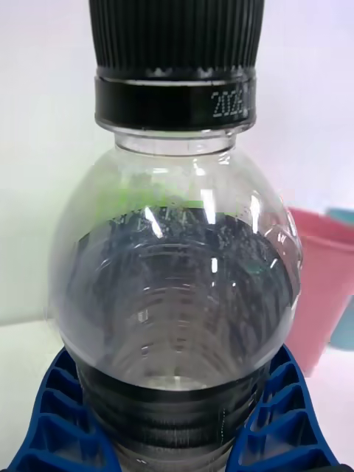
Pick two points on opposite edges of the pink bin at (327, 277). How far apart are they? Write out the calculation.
Actual size ≈ 22.3 cm
Opposite edges: (318, 360), (323, 216)
Apparent size = √((323 − 318)² + (360 − 216)²) = 144 px
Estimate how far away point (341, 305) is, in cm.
37.9
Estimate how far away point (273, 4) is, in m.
0.41
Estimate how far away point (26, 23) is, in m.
0.29
